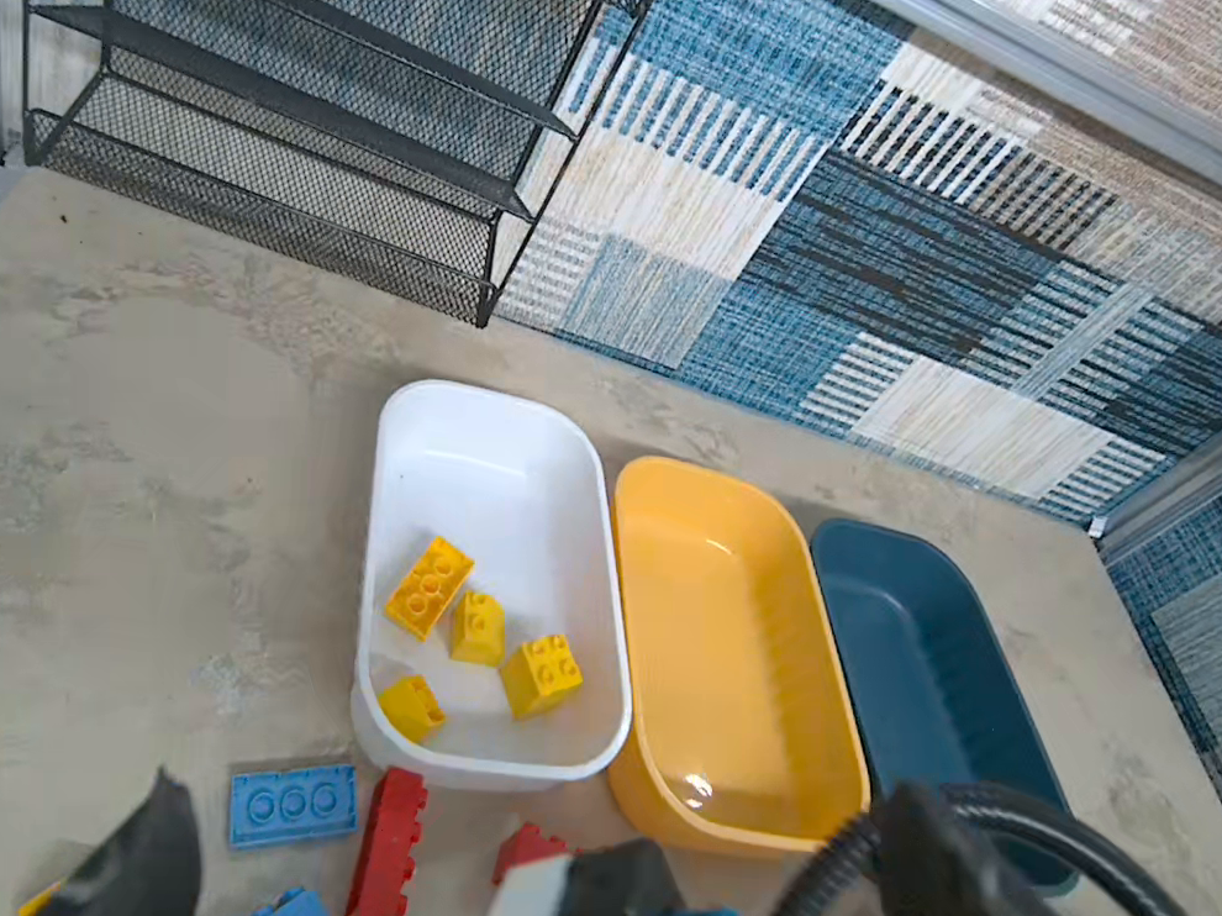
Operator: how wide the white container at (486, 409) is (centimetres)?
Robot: 16.6 centimetres
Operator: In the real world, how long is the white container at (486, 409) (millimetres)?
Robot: 255 millimetres
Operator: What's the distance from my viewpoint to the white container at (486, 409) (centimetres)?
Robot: 60.8 centimetres
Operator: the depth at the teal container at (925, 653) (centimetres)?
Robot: 68.3 centimetres
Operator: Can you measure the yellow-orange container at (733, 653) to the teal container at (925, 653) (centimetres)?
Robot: 19.6 centimetres
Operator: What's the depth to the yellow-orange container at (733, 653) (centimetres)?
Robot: 60.2 centimetres
